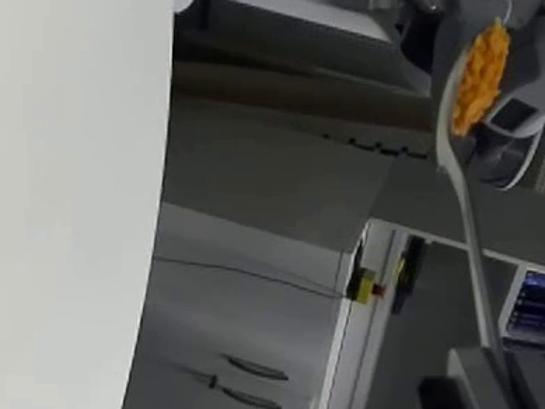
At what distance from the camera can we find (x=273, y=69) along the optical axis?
294.3cm

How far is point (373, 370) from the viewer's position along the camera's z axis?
284.6 centimetres

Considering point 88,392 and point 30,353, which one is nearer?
point 30,353

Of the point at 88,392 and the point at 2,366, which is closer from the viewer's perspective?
the point at 2,366

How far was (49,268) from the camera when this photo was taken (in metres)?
0.63

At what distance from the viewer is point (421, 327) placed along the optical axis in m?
2.77

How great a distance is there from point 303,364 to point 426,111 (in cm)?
87.4

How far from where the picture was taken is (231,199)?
97.94 inches

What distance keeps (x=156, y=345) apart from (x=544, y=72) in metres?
1.73

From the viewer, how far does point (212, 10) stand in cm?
294.3

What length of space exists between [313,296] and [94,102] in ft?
5.84

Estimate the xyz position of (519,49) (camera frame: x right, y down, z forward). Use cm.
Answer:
(28.5, -17.6, 111.5)

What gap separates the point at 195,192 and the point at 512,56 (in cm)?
145.6

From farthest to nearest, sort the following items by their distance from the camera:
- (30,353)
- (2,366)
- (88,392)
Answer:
(88,392) > (30,353) > (2,366)

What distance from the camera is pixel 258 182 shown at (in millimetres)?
2561

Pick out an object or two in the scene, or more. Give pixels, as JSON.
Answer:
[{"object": "spoon", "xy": [468, 213]}]

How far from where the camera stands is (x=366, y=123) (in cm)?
287.4

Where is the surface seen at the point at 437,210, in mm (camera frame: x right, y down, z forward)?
(439, 20, 2527)
